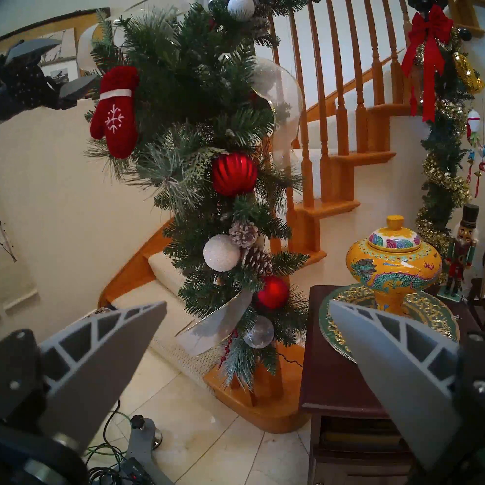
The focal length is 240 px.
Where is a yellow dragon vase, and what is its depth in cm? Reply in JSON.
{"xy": [394, 263], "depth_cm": 32.5}
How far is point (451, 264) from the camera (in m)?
0.427
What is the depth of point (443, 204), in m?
0.828
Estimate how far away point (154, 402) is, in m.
1.035
